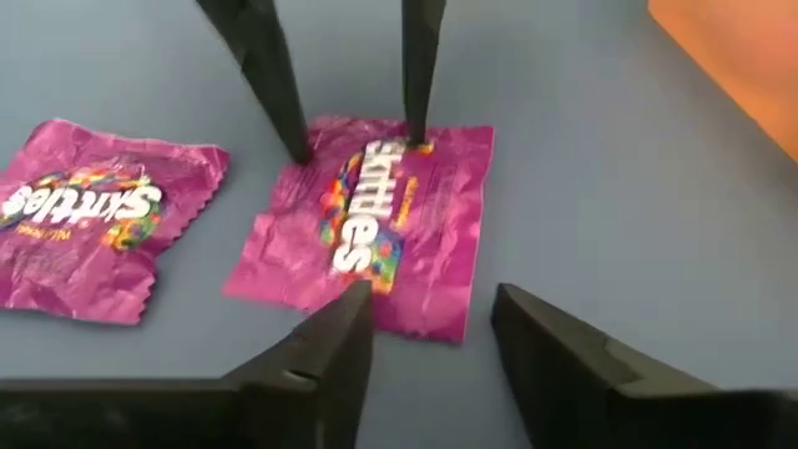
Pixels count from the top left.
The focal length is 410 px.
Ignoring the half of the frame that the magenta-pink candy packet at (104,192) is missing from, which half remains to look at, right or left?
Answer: left
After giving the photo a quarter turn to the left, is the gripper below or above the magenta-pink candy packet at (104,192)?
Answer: above
